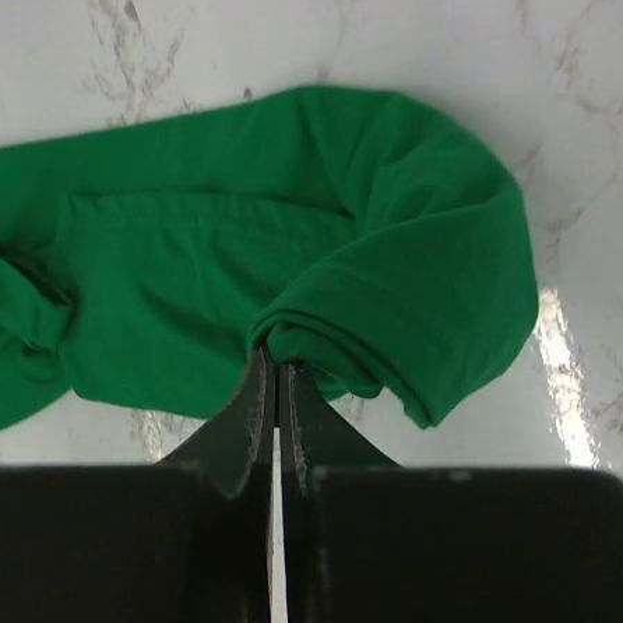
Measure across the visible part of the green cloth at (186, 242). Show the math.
Real size ≈ 16.8 cm
Edge pixels: (178, 117), (199, 417)
Apparent size = √((199 - 178)² + (417 - 117)²) = 301 px
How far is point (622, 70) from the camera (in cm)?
23.5
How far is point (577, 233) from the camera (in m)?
0.244
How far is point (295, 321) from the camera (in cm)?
14.0
